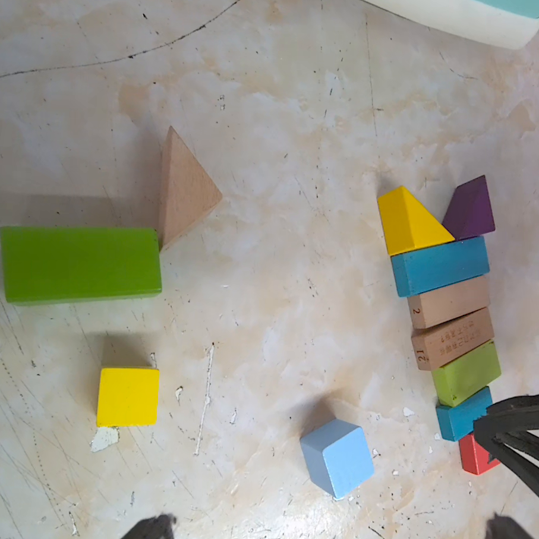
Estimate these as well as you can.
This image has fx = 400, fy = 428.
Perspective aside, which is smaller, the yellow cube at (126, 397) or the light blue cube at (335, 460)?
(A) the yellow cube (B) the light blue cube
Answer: A
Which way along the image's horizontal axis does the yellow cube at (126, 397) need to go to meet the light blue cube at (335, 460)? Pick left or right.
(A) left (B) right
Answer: B
